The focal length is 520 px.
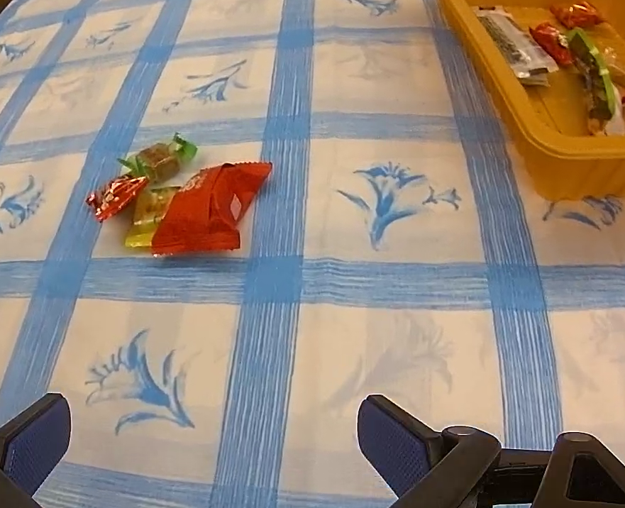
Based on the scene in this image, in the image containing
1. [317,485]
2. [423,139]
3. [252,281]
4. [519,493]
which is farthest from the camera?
[423,139]

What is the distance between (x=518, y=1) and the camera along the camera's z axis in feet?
1.327

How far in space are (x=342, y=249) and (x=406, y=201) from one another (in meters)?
0.048

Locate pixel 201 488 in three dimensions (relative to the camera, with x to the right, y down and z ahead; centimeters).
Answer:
(-4.3, 9.7, 20.2)

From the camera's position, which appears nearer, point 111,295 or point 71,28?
point 111,295

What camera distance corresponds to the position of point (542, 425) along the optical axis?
20.9cm

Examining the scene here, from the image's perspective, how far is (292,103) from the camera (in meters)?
0.345

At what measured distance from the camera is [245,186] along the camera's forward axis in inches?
11.33

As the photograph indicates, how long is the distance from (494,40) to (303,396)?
10.90 inches

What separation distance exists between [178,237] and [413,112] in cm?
17.1

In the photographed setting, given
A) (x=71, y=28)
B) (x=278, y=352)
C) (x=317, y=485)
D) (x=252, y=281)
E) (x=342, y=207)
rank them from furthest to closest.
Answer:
(x=71, y=28)
(x=342, y=207)
(x=252, y=281)
(x=278, y=352)
(x=317, y=485)

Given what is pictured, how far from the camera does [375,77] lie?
0.355 metres

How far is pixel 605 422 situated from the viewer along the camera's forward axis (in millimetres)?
205

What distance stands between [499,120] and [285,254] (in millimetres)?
168

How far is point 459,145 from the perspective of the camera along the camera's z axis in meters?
0.310

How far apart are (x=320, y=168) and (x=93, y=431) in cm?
18.8

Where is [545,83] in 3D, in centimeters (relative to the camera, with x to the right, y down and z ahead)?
(16.5, -11.6, 33.0)

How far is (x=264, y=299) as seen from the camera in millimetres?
256

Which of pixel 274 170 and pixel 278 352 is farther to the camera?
pixel 274 170

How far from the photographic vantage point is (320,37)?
393mm

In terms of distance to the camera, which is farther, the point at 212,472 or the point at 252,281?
the point at 252,281

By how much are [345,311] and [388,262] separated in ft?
0.114

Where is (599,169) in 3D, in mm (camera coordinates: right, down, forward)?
(152, -44, 246)
